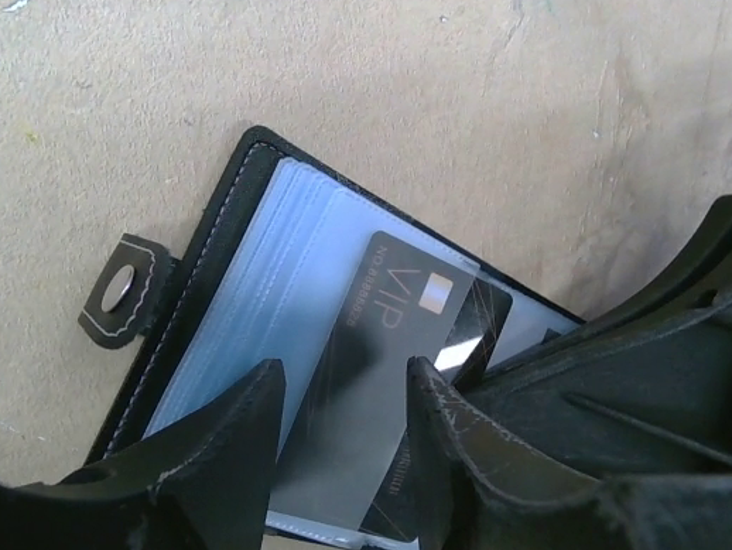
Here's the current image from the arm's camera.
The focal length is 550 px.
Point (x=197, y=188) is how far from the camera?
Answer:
14.5 cm.
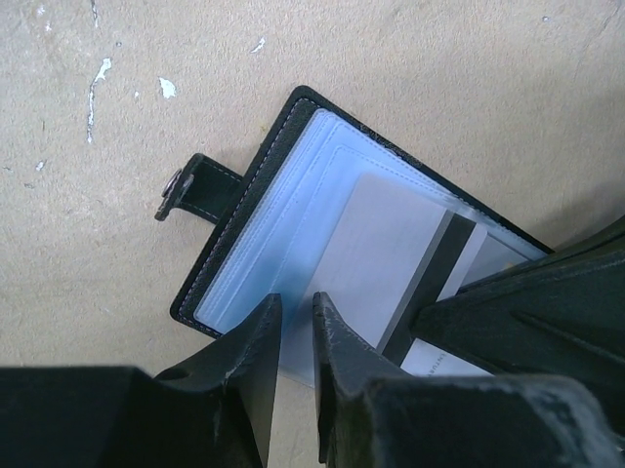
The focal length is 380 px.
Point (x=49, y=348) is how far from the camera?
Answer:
14.7 cm.
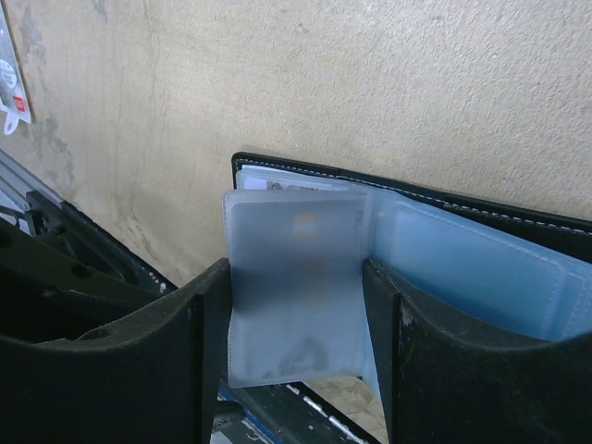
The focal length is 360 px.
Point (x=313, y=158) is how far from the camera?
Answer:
15.4 cm.
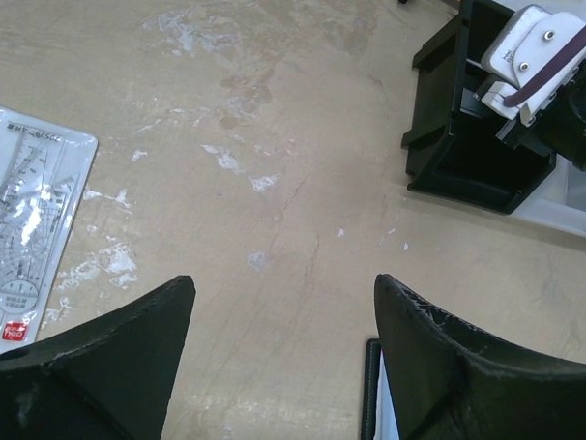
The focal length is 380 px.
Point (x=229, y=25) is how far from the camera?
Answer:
34.9 cm.
